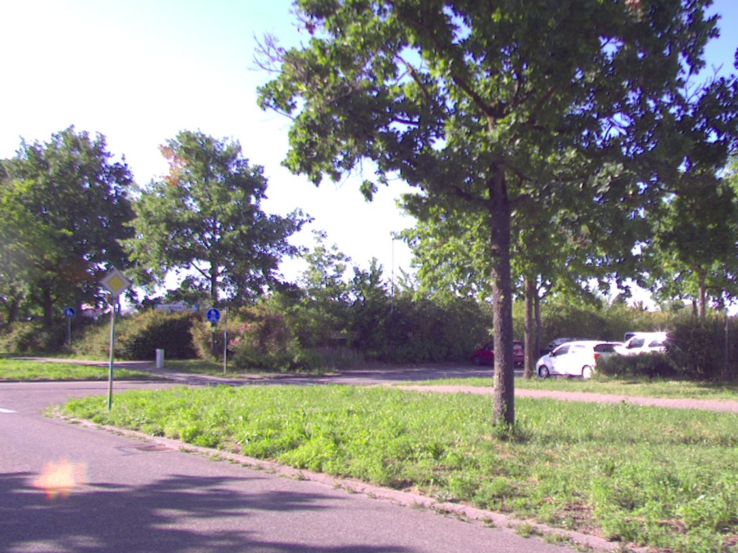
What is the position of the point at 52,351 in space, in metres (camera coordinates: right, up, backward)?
(-20.18, -4.81, -47.17)

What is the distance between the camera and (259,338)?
1331 inches

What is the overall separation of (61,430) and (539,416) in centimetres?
807

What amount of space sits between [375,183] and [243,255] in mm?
18455

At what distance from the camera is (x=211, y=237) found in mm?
35611

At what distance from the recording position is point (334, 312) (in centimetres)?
3763

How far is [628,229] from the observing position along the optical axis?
1125 cm

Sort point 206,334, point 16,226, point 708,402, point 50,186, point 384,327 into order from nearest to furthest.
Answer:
point 708,402, point 16,226, point 206,334, point 384,327, point 50,186

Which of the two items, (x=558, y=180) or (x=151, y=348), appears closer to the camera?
(x=558, y=180)

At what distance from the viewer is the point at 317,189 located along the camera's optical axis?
399 inches

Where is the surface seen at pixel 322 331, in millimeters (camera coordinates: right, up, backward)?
(-2448, -2972, -37812)

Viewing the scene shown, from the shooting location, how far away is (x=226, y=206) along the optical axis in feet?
103

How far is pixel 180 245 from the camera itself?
3018cm

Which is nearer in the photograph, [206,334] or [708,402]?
[708,402]

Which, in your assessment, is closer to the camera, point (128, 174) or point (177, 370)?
point (177, 370)

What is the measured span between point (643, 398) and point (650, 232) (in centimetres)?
726

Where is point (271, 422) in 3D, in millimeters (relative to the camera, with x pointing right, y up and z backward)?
(-1558, -2301, -11270)

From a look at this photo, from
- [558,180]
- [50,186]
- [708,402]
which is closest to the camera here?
[558,180]

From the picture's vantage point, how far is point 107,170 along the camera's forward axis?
47.2 metres

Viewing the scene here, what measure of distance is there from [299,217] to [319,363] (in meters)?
7.94

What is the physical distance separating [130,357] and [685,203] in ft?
111

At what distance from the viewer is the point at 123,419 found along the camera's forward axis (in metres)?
12.8

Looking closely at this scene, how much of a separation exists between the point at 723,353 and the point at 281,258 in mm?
22177
